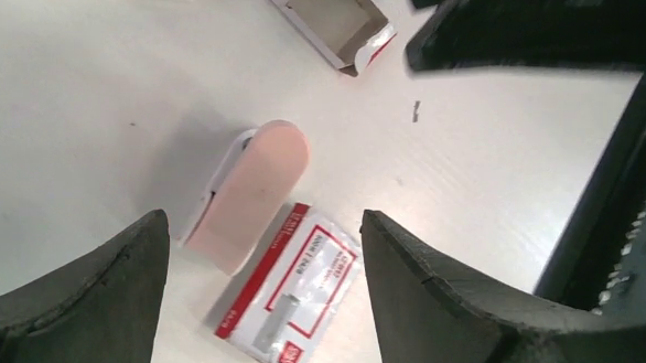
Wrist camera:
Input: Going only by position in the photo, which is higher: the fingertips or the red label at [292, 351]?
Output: the fingertips
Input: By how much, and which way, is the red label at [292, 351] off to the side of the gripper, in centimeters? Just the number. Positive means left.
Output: -1
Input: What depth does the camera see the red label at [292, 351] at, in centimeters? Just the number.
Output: 20
